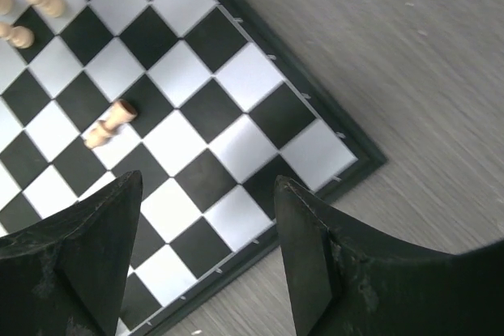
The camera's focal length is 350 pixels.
Question: What left-right shift would put the TCP in line with the board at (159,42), in millimetres? Roughly is fine. Digits only. Use signs: + is right.
Answer: -37

Question: Lateral shift needed to align the end effector with the dozen pale beige wooden chessmen at (123,112), in millimetres? Roughly is fine. Digits only. Use signs: + is right.
Answer: -60

Question: After going 60 mm forward, am I still short of the board?
Answer: Yes

